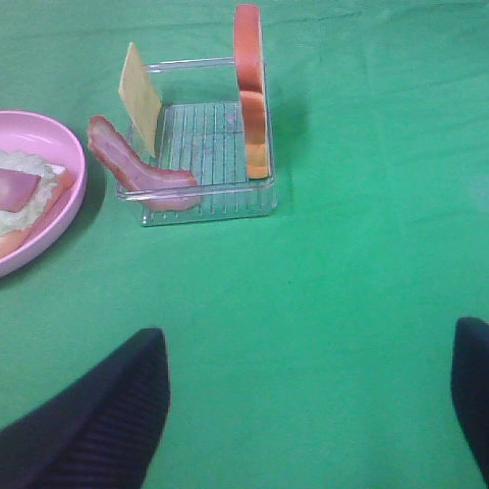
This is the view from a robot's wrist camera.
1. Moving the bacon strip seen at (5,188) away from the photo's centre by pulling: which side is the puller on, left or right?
left
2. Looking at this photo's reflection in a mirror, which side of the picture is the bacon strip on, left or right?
right
